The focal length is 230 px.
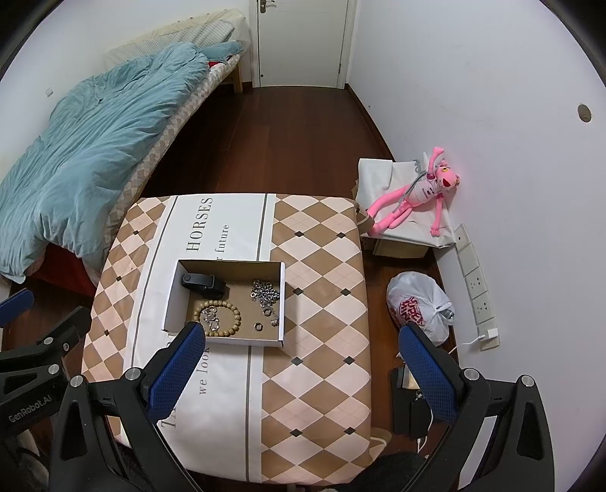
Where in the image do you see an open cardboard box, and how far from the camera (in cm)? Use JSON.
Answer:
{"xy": [282, 299], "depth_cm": 32.3}

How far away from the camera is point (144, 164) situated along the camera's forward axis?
1.970 ft

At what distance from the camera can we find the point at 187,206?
491mm

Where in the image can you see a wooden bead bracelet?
(235, 319)

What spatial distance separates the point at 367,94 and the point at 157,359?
6.540 feet

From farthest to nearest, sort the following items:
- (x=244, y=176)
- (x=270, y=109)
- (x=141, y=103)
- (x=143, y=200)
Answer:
(x=270, y=109) > (x=244, y=176) > (x=141, y=103) > (x=143, y=200)

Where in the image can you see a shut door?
(303, 41)

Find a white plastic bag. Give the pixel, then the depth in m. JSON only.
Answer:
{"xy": [418, 306], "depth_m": 0.659}

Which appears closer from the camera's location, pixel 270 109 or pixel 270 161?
pixel 270 161

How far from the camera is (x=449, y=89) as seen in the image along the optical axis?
1.921 ft

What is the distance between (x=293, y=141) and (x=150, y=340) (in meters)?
1.385

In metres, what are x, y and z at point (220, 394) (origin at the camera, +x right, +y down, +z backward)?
(-0.129, 0.218, -0.310)

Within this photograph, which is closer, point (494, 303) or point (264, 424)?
point (264, 424)

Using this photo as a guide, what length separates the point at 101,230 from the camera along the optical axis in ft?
1.394

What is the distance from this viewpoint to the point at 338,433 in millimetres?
287

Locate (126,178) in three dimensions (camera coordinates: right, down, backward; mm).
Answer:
(-521, -235, -521)

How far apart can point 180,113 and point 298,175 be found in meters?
0.696

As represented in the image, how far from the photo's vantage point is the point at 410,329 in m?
0.097

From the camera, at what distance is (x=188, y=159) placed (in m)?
1.263

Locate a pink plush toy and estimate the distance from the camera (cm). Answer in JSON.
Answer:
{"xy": [413, 196], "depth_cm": 80.7}

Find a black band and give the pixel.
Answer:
[204,282]

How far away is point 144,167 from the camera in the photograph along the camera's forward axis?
0.602 meters

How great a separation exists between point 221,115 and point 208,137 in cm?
36.8
